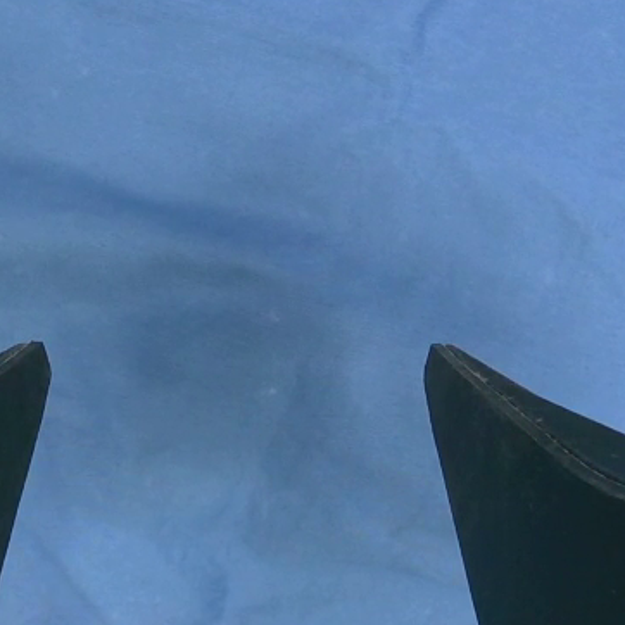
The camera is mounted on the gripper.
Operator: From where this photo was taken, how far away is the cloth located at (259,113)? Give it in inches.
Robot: Approximately 8.3 inches
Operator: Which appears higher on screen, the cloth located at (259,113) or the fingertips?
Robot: The cloth located at (259,113)
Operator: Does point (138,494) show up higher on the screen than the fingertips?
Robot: No
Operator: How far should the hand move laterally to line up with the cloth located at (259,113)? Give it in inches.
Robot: Right 0.2 inches
